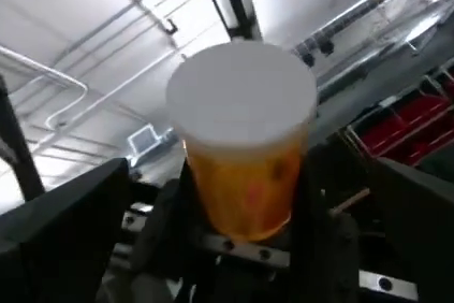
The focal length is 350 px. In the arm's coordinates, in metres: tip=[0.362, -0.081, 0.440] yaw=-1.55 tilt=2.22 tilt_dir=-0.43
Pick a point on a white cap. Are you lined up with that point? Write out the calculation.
White cap: pixel (240, 91)
Going straight down, the gripper lands at: (249, 172)
Gap right in the image ~ 0.008 m (measured parallel to the ground, though from here the point appears left of the landing spot)
Gap up in the image ~ -0.014 m (measured parallel to the ground, though from here the point appears above the landing spot)
Image right, in the arm's axes = (cos(yaw), sin(yaw)) = (cos(-1.55), sin(-1.55)) = (0.021, -1.000)
Image up, in the arm's axes = (-sin(yaw), cos(yaw)) = (1.000, 0.021)
Move = gap right * image right + gap up * image up = 0.008 * (0.021, -1.000) + (-0.014) * (1.000, 0.021) = (-0.014, -0.008) m
Goal = tip + move = (0.362, -0.081) + (-0.014, -0.008) = (0.348, -0.089) m
Distance to move = sqrt((-0.014)**2 + (-0.008)**2) = 0.016 m
Lined up (within 0.02 m)? 0.016 < 0.02, so yes
